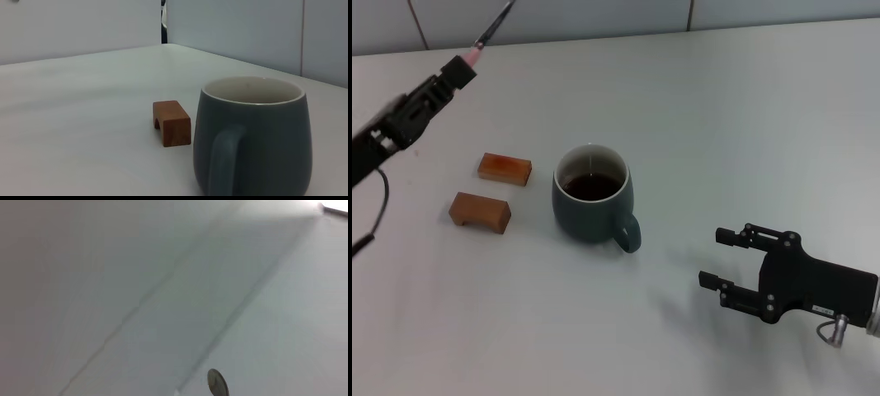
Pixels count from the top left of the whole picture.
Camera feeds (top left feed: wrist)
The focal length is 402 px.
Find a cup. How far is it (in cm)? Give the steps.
Location: (254, 147)
Opposite edges: (193, 142), (311, 142)
Span in the image = 311 - 193 = 118 px
Real span ≈ 8.6 cm
Distance = focal length * real span / span in the image = 402 * 8.6 / 118 = 29.3 cm
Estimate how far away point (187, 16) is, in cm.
96.3
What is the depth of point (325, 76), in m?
0.645
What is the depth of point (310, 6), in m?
0.646
